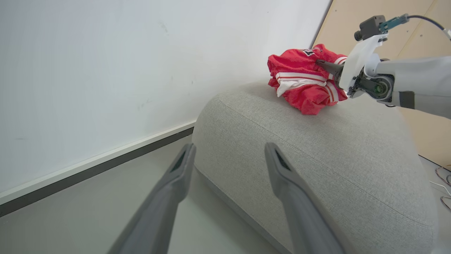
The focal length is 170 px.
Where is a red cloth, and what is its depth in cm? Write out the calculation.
Location: (304, 81)
Edge pixels: (306, 49), (309, 114)
Span in pixels = √((309 − 306)² + (114 − 49)²) = 65 px
Physical span ≈ 15.0 cm
Distance from the camera = focal length × physical span / span in pixels = 170 × 15.0 / 65 = 39.2 cm
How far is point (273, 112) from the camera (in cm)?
40.1
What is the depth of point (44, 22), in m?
0.290
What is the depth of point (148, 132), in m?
0.620
